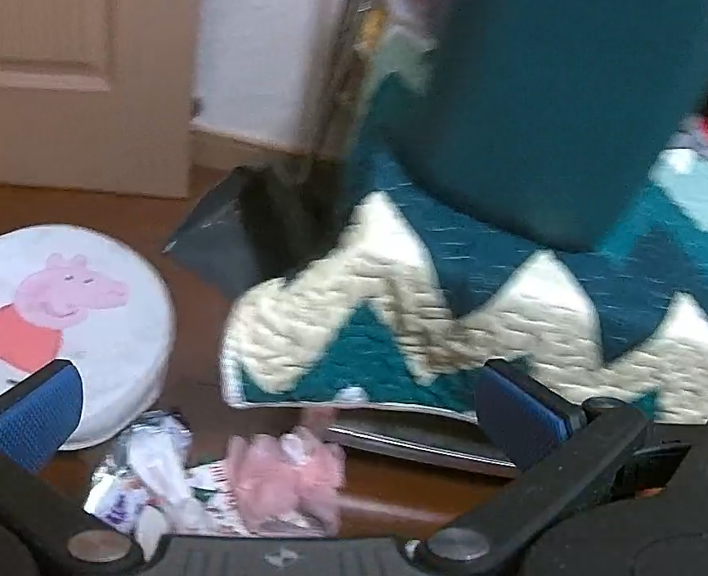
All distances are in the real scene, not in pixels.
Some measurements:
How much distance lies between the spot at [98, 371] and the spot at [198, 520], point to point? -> around 7.2 inches
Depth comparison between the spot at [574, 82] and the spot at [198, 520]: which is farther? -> the spot at [198, 520]
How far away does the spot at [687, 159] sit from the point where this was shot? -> around 26.5 inches
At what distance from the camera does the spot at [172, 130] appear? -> around 33.1 inches
